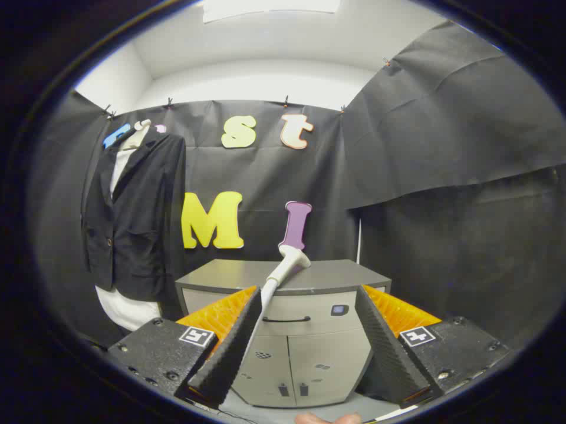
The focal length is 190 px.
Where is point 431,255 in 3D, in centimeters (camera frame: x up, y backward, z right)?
(-15.5, -43.5, 44.9)

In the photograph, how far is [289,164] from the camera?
101.0 centimetres

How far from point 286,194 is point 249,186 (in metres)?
0.203

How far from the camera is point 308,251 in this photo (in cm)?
105.3

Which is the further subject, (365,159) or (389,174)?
(365,159)

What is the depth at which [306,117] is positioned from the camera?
1038 millimetres

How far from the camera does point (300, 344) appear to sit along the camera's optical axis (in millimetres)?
365

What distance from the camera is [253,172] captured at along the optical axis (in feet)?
3.229

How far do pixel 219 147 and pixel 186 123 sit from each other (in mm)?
335

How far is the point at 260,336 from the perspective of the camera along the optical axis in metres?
0.370

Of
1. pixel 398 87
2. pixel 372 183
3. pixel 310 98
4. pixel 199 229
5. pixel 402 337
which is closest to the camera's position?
pixel 402 337

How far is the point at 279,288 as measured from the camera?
39.2cm

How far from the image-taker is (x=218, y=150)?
944mm

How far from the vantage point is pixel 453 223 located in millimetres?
358

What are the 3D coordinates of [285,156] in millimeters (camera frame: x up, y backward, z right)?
(349, -1002, 4)

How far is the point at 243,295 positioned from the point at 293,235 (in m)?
0.908

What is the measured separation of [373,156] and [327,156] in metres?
0.378

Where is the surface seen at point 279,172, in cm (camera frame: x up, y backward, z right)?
(24.4, -100.0, -2.1)

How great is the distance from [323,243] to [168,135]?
38.58 inches

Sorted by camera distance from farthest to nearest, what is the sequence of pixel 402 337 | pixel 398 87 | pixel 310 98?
pixel 310 98
pixel 398 87
pixel 402 337

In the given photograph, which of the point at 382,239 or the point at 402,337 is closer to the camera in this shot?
the point at 402,337

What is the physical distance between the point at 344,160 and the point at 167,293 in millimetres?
1090

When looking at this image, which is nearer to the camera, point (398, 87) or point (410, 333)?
point (410, 333)
